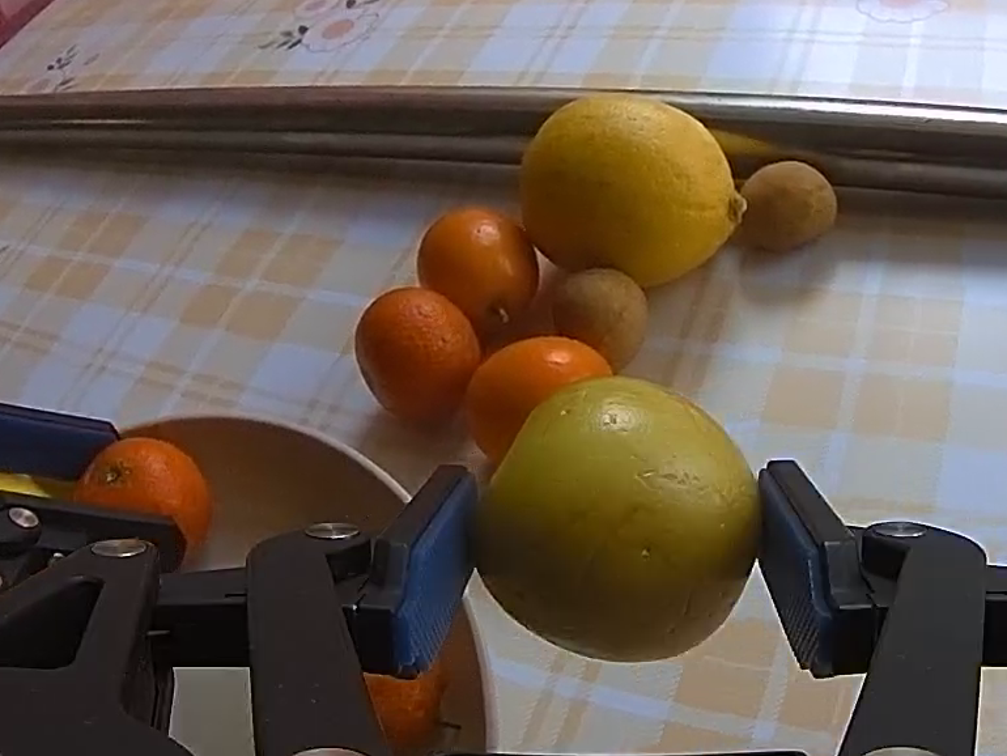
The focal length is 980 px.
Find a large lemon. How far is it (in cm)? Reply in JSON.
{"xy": [614, 527], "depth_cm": 11.7}
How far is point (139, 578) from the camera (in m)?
0.079
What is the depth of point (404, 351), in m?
0.255
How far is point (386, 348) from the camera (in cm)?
25.7
